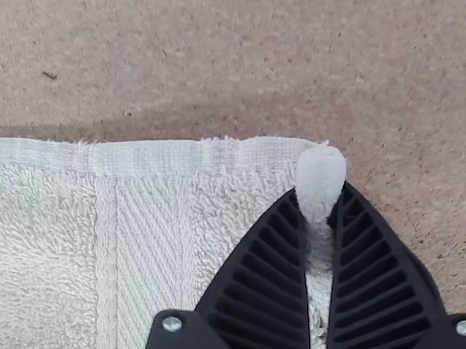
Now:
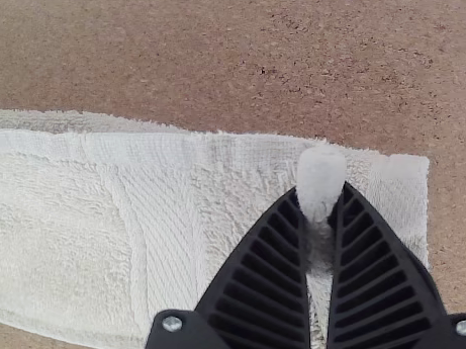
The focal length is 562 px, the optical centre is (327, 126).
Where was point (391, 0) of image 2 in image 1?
[405, 223]
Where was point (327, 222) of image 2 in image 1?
moved
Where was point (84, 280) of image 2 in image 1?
out of view
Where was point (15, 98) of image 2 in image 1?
out of view
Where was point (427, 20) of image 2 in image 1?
out of view
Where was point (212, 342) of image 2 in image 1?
on the gripper
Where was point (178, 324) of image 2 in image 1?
on the gripper
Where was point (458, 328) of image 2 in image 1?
on the gripper
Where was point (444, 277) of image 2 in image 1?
out of view
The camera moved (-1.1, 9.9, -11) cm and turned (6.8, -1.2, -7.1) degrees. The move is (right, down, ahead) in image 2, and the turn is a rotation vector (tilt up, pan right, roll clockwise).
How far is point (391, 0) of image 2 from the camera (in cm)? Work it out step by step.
In image 1: (405, 223)
Lens distortion: small
With the camera's turn undone = (405, 223) rotated by (-6.8, 1.2, 7.1) degrees = (402, 304)
Disparity in y = 304 − 0 = 304 px
Pixels from centre = 304 − 126 = 178 px
Depth = (focal length × move down − pixels from centre × move ahead) ÷ disparity = (562 × 9.9 − 178 × (-11)) ÷ 304 = (5563.8 − (-1958)) ÷ 304 = 7521.8 ÷ 304 = 24.7 cm
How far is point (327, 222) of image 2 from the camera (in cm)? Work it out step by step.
In image 1: it moved, so can't triangulate
Estimated depth ≈ 14.4 cm
